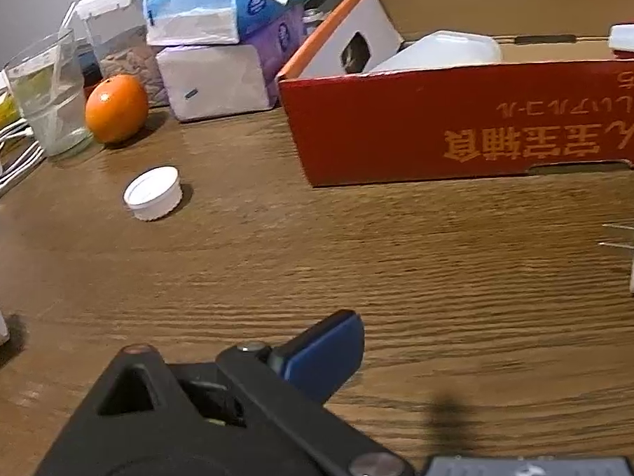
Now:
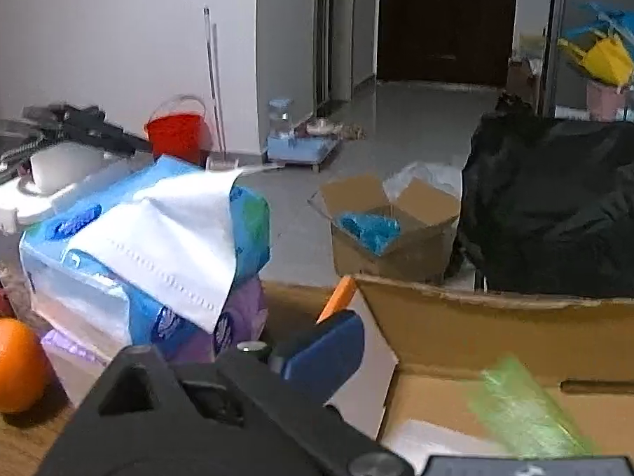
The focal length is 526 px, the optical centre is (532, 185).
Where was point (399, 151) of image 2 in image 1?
hidden
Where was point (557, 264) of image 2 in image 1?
hidden
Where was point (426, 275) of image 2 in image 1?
hidden
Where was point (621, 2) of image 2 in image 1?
out of view
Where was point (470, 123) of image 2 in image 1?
out of view
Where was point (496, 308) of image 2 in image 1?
out of view
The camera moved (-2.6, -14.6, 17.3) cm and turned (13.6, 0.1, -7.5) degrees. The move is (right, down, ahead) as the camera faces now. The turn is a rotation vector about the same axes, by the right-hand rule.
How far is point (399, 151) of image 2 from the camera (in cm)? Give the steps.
Match in image 1: hidden, so can't triangulate
Depth by eye ≈ 284.8 cm
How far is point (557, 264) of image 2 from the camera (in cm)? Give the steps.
Match in image 1: hidden, so can't triangulate
Depth by eye ≈ 126.6 cm
